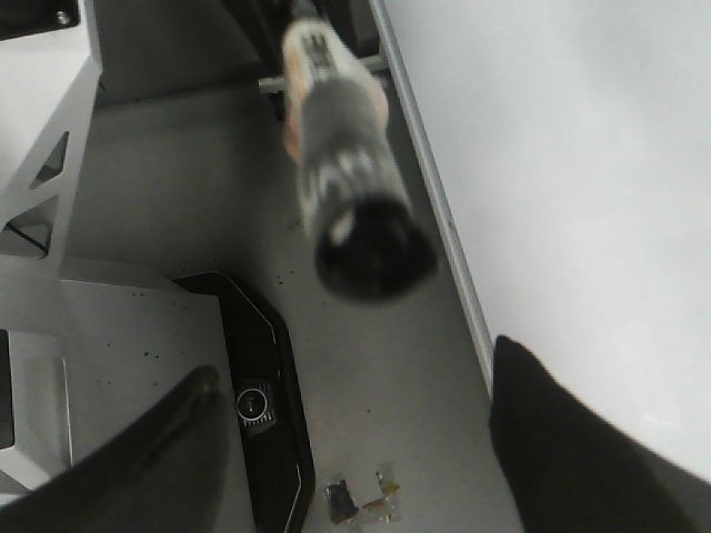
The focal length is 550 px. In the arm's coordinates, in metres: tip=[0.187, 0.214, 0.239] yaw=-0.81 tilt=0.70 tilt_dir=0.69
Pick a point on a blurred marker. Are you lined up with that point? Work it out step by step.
Blurred marker: pixel (350, 189)
Going straight down, the gripper lands at: (334, 446)
Error right in the picture ≈ -0.004 m
Error up in the picture ≈ 0.035 m
Picture right, in the arm's axes = (cos(yaw), sin(yaw)) = (cos(-0.81), sin(-0.81)) = (0.689, -0.724)
Picture up, in the arm's axes = (-sin(yaw), cos(yaw)) = (0.724, 0.689)
Move = error right × picture right + error up × picture up = -0.004 × (0.689, -0.724) + 0.035 × (0.724, 0.689) = (0.023, 0.027) m
Target = tip + move = (0.187, 0.214) + (0.023, 0.027) = (0.210, 0.241) m
Distance to move = √(0.023² + 0.027²) = 0.035 m
Lined up (within 0.02 m)? 0.035 ≥ 0.02, so no
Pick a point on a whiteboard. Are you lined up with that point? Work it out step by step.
Whiteboard: pixel (578, 167)
Going straight down, the gripper lands at: (334, 446)
Error right in the picture ≈ 0.155 m
Error up in the picture ≈ 0.163 m
Picture right, in the arm's axes = (cos(yaw), sin(yaw)) = (cos(-0.81), sin(-0.81)) = (0.689, -0.724)
Picture up, in the arm's axes = (-sin(yaw), cos(yaw)) = (0.724, 0.689)
Move = error right × picture right + error up × picture up = 0.155 × (0.689, -0.724) + 0.163 × (0.724, 0.689) = (0.225, 0.000) m
Target = tip + move = (0.187, 0.214) + (0.225, 0.000) = (0.412, 0.214) m
Distance to move = √(0.225² + 0.000²) = 0.225 m
Lined up (within 0.02 m)? 0.225 ≥ 0.02, so no
